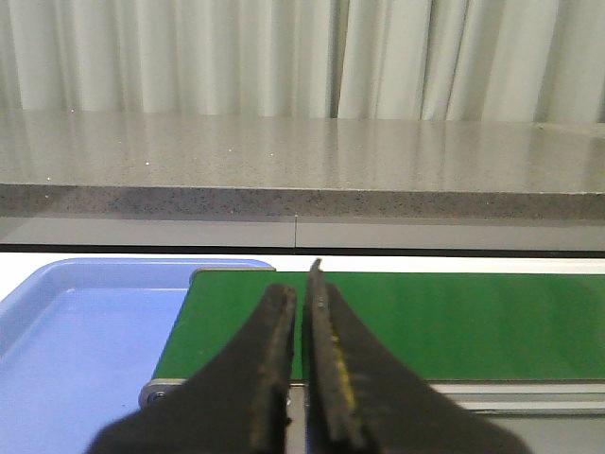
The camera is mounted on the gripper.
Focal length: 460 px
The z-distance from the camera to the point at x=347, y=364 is 7.4 cm.
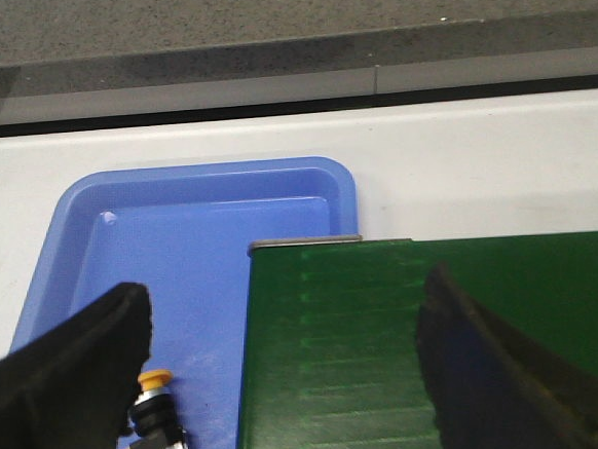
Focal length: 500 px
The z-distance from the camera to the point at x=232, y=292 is 40.5 cm.
